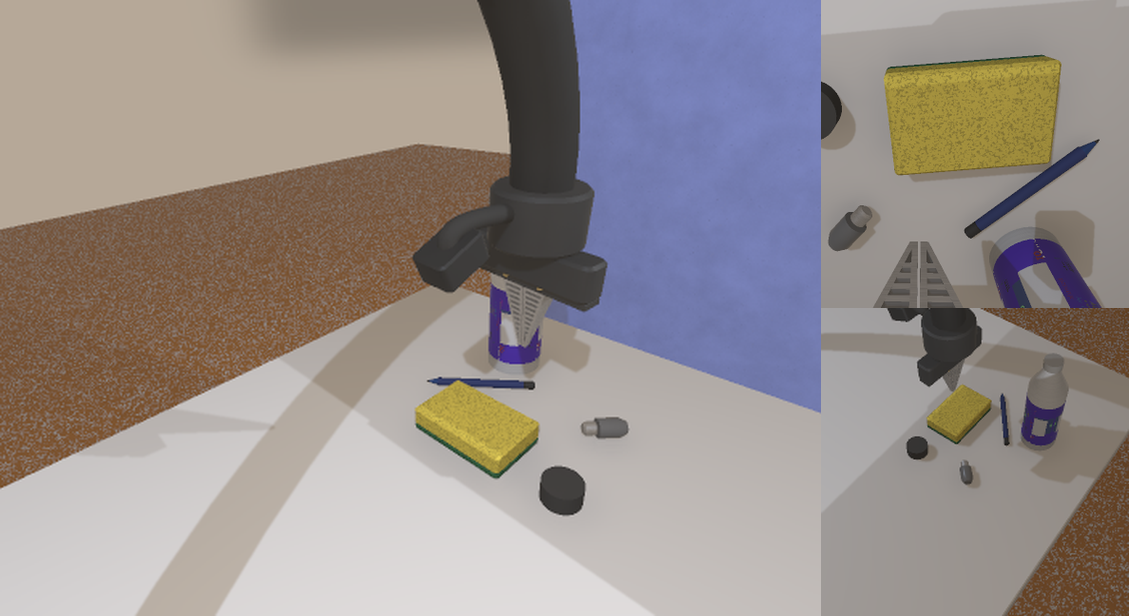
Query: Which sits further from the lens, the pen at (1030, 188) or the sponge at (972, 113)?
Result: pen
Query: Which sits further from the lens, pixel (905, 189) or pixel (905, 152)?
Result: pixel (905, 189)
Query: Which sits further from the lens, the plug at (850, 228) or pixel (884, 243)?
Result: pixel (884, 243)
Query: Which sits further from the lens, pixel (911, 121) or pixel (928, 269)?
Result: pixel (911, 121)
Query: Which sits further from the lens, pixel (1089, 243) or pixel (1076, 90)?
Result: pixel (1089, 243)
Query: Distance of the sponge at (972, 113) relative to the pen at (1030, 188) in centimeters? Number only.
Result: 8.6
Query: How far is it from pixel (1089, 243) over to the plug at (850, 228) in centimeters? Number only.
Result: 20.6
